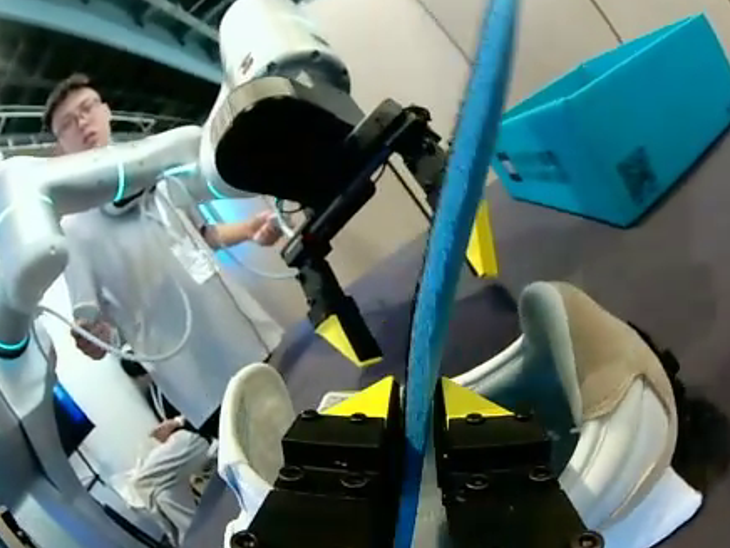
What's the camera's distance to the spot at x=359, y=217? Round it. Around 66 inches.
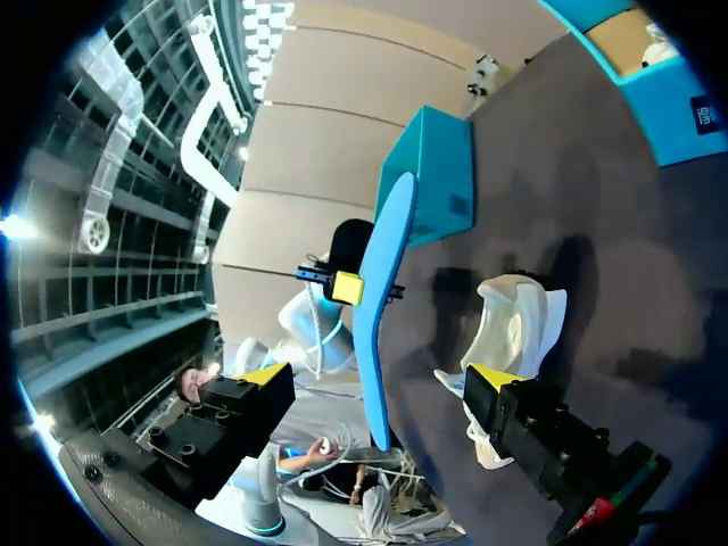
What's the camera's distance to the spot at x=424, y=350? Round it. Around 25 inches.
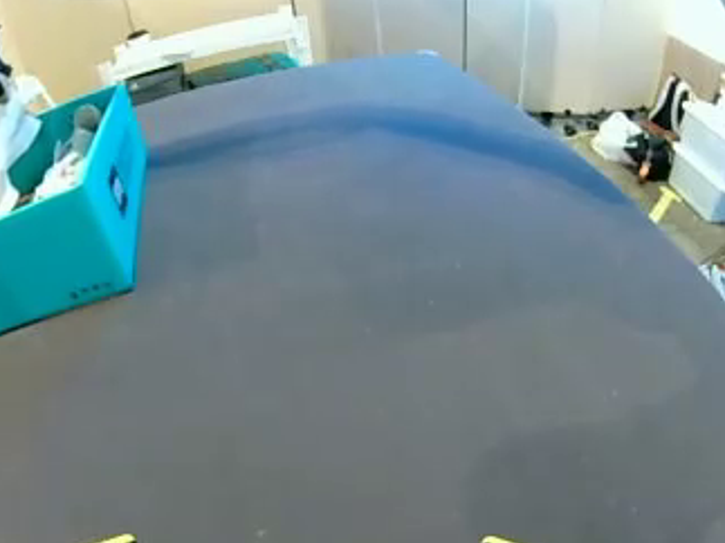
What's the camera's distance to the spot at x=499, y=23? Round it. Around 83 inches.
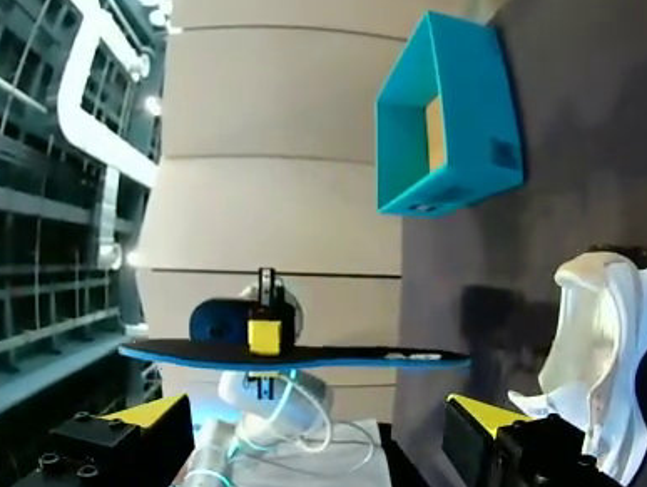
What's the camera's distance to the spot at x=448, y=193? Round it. Around 23 inches.
